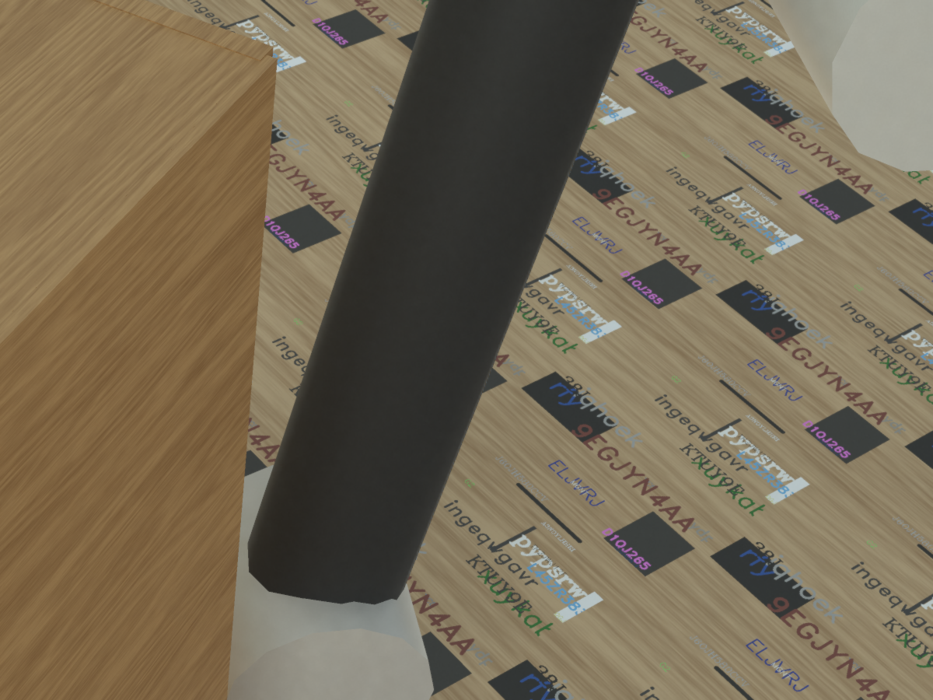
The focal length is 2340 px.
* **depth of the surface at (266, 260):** 141 cm
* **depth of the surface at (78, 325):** 61 cm
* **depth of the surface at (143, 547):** 72 cm
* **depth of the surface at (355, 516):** 93 cm
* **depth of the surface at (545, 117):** 81 cm
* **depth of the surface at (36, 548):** 64 cm
